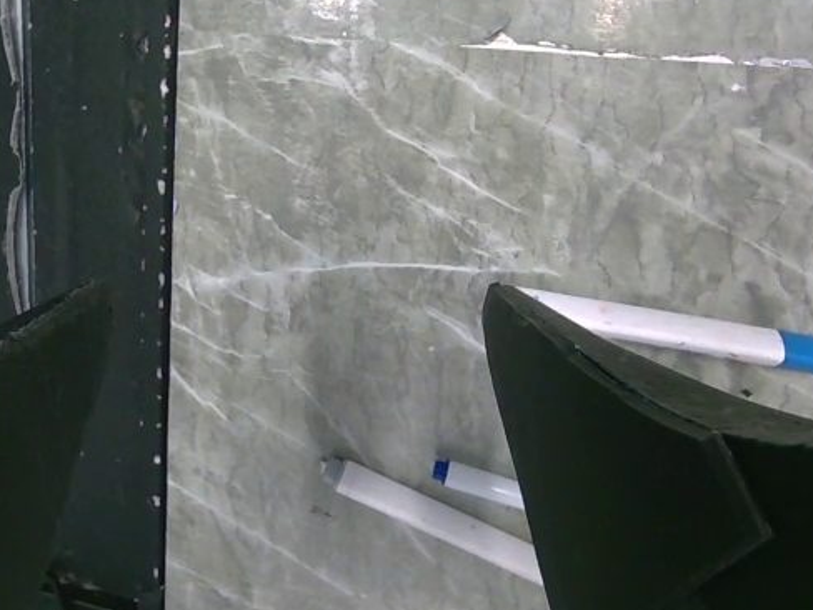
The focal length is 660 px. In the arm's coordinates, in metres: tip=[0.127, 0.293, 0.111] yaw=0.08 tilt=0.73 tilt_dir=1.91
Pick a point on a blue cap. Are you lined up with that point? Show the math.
Blue cap: at (807, 352)
Spot straight below the gripper: (366, 222)
Gap right in the picture: about 0.147 m
Gap up in the picture: about -0.037 m
Picture right, in the arm's axes = (cos(yaw), sin(yaw)) = (cos(0.08), sin(0.08)) = (0.997, 0.080)
Picture up, in the arm's axes = (-sin(yaw), cos(yaw)) = (-0.080, 0.997)
Move = gap right * picture right + gap up * picture up = 0.147 * (0.997, 0.080) + (-0.037) * (-0.080, 0.997) = (0.150, -0.025) m
New position = tip + move = (0.127, 0.293) + (0.150, -0.025) = (0.277, 0.268) m
Length of the move = sqrt(0.150^2 + (-0.025)^2) = 0.152 m
Lined up (within 0.02 m)? 0.152 >= 0.02, so no
